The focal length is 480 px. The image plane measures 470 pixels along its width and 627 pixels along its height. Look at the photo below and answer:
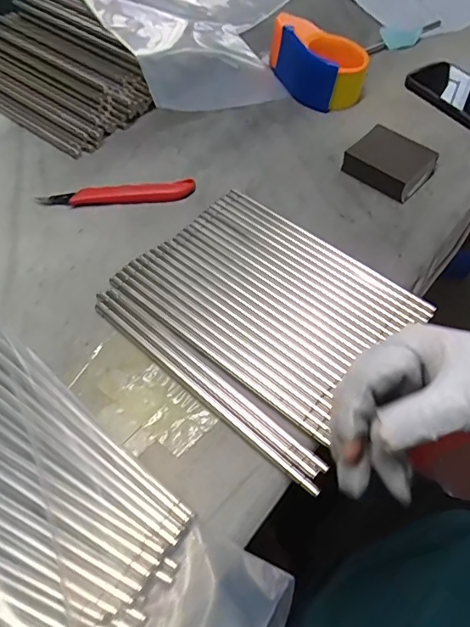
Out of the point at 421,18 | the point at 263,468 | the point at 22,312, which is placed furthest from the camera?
the point at 421,18

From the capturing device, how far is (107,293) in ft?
1.34

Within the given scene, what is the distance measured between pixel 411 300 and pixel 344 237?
0.09 metres

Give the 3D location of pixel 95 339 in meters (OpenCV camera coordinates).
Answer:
(-0.113, 0.021, 0.386)

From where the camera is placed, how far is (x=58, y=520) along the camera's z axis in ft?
0.98

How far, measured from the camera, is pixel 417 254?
1.488 feet

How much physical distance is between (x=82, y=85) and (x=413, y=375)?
0.50 metres

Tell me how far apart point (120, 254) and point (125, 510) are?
0.745 ft

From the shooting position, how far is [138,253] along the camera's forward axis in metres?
0.44

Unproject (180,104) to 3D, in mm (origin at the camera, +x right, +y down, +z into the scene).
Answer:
(-65, -247, 564)

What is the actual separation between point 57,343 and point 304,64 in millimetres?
438

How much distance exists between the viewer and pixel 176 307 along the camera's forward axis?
0.41 metres

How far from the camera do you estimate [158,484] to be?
1.052 feet

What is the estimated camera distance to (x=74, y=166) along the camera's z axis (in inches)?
19.97

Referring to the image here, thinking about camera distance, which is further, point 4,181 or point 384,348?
point 4,181

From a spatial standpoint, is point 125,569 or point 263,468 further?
point 263,468

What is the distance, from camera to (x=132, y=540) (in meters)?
0.29

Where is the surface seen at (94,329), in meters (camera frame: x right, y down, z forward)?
(-0.115, 0.013, 0.391)

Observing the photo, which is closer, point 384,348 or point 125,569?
point 384,348

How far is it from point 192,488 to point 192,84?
471 millimetres

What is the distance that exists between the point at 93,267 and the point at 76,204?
0.08 metres

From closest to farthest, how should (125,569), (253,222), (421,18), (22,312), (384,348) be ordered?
(384,348)
(125,569)
(22,312)
(253,222)
(421,18)

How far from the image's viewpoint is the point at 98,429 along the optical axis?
13.39 inches
